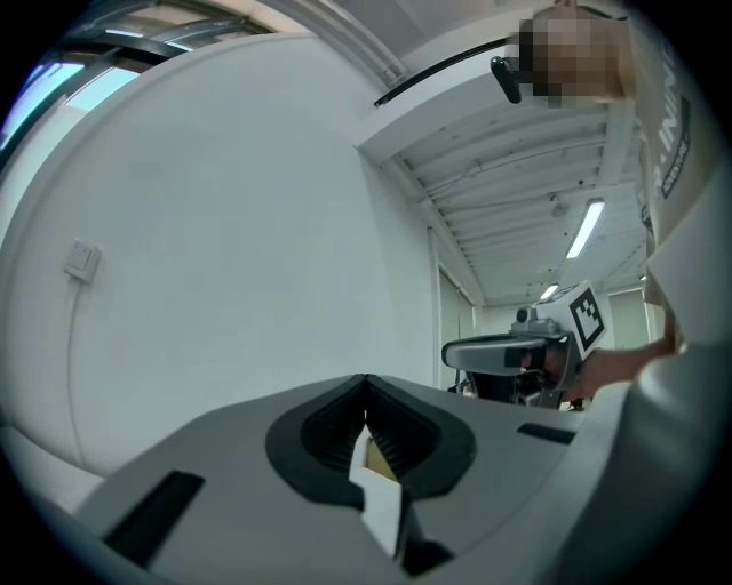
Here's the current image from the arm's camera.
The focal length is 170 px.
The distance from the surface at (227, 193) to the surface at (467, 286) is 3.8 m.
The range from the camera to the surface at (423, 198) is 1.4 m.
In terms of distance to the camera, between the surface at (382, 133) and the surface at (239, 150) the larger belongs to the surface at (382, 133).
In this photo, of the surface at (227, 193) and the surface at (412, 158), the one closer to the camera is the surface at (227, 193).
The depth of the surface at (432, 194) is 1.5 m.
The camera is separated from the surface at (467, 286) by 3.3 m.
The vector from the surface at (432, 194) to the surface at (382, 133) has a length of 0.9 m.
